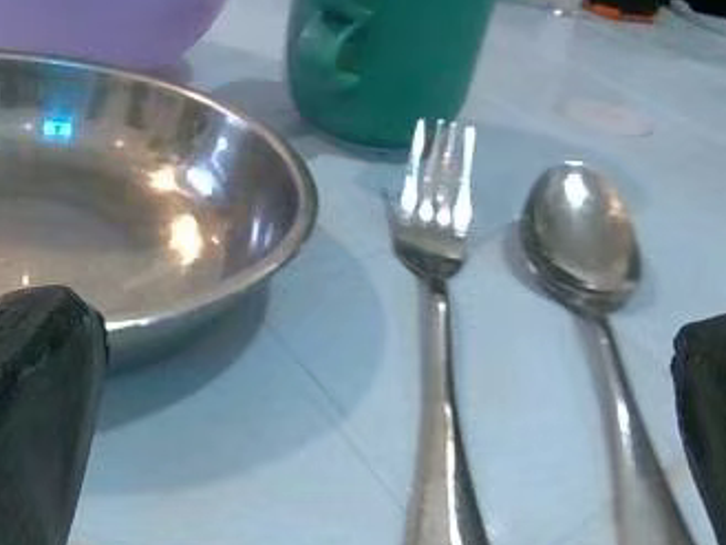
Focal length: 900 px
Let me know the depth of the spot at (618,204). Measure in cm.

29.9cm

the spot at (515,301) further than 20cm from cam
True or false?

True

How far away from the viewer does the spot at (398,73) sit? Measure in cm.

32.5cm

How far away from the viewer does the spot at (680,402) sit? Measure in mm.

104mm

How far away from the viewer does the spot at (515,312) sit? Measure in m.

0.264m

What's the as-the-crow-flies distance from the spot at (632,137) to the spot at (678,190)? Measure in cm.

6.0cm

